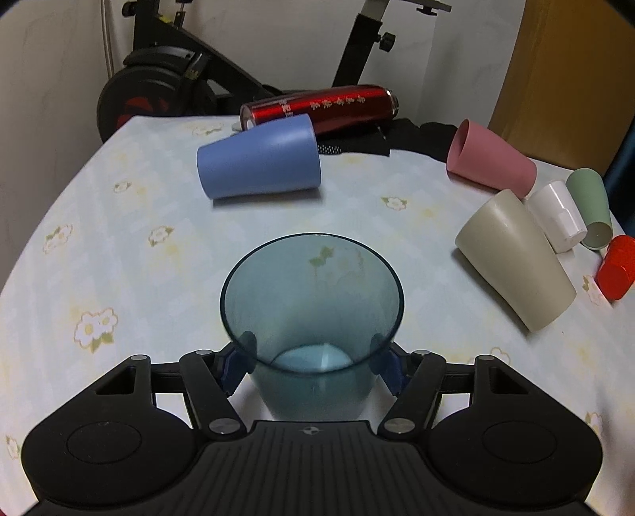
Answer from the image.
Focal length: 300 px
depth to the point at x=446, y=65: 635 mm.
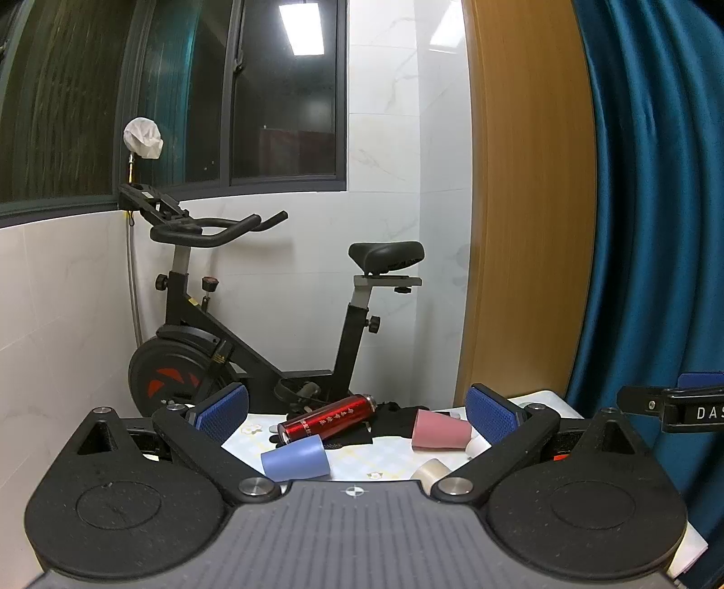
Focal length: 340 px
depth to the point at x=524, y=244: 642 mm.
